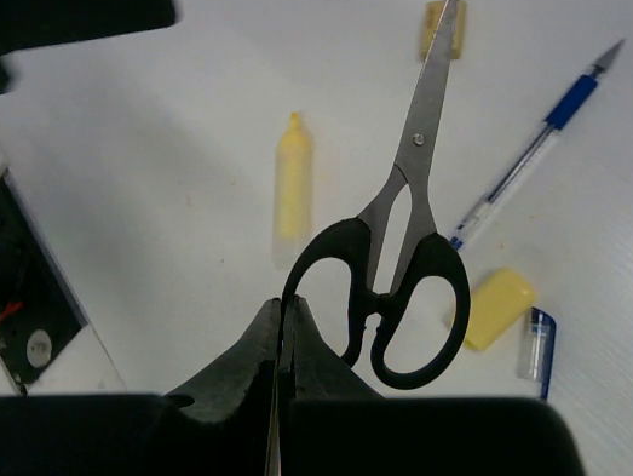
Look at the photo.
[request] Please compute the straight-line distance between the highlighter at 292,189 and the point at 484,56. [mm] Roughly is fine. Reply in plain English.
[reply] roughly 137 millimeters
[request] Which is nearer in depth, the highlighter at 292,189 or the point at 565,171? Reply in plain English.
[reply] Should be the point at 565,171.
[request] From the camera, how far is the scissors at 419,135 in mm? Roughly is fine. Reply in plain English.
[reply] I'd say 138 millimeters.
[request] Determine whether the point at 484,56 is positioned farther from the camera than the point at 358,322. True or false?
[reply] true
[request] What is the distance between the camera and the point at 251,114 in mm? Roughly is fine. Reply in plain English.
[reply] The camera is 346 millimeters from the point at 251,114.
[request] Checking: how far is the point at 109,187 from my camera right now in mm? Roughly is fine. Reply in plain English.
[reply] Estimated at 400 millimeters.
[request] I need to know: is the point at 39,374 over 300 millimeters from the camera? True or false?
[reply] true
